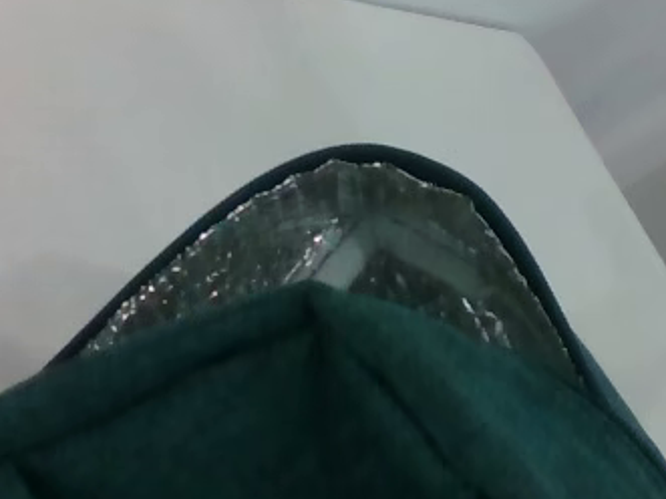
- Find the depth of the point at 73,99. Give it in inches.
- about 18.5 inches
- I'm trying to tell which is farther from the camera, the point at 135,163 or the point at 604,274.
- the point at 604,274
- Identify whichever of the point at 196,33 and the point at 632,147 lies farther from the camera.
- the point at 632,147
